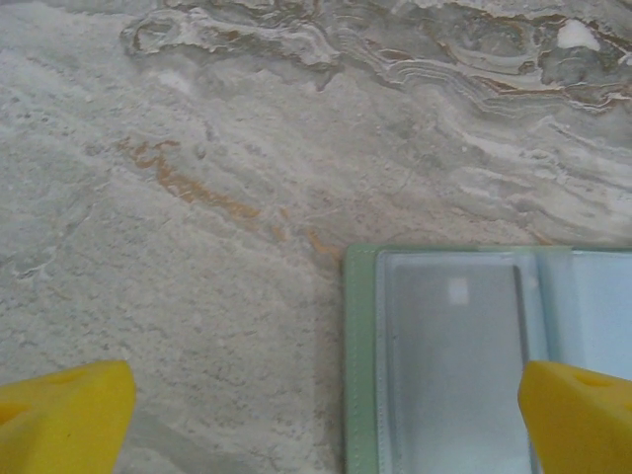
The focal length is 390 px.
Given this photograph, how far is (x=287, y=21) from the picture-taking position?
0.626 ft

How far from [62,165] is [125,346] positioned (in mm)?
85

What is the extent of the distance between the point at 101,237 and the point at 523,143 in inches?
7.69

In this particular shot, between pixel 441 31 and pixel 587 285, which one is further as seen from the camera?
pixel 441 31

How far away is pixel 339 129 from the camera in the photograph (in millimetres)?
179

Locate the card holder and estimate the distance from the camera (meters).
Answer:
[444, 365], 0.150 meters

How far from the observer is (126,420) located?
3.60 inches

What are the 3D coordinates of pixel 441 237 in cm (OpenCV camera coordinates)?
(5.3, 0.0, 17.0)

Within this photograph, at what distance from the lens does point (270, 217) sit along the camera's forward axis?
169 millimetres

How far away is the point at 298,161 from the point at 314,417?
0.108 meters

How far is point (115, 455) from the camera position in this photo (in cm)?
8.7

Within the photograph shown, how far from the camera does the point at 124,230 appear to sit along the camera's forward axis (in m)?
0.165

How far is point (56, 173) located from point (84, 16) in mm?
82

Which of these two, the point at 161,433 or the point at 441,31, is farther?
the point at 441,31

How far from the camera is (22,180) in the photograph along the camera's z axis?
16.8 centimetres

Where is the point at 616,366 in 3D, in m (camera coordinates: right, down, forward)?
(0.119, 0.052, 0.154)

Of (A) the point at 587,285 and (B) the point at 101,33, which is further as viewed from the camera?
(B) the point at 101,33

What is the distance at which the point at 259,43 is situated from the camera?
18.7 centimetres
